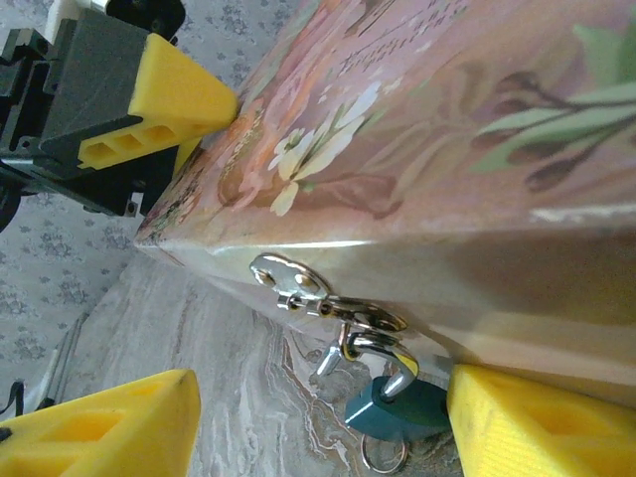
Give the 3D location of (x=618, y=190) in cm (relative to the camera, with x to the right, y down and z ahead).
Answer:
(2.4, -0.4, 3.1)

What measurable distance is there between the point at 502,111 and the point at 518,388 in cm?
5.7

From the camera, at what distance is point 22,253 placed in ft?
1.962

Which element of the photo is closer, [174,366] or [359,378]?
[359,378]

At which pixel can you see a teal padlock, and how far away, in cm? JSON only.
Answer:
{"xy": [397, 405], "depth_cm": 10.3}

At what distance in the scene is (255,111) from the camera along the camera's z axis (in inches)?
5.43

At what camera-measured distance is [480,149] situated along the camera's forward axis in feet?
0.146

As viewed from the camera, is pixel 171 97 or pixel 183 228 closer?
pixel 183 228

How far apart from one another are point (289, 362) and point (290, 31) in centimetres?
15.6

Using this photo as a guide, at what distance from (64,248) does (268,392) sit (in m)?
0.584

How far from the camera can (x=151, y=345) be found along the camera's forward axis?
0.331 metres

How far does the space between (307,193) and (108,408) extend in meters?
0.055

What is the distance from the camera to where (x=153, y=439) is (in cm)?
7.1

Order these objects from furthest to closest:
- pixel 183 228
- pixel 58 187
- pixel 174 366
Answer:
pixel 174 366 → pixel 58 187 → pixel 183 228

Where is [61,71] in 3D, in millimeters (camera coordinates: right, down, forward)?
(-100, -65, 149)

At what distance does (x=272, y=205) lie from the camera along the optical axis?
0.253 feet

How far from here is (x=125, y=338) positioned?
1.302 feet

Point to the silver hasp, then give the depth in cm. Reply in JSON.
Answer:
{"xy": [298, 283], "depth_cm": 7.3}

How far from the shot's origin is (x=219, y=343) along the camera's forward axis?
0.246 metres

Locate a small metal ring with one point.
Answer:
(383, 456)
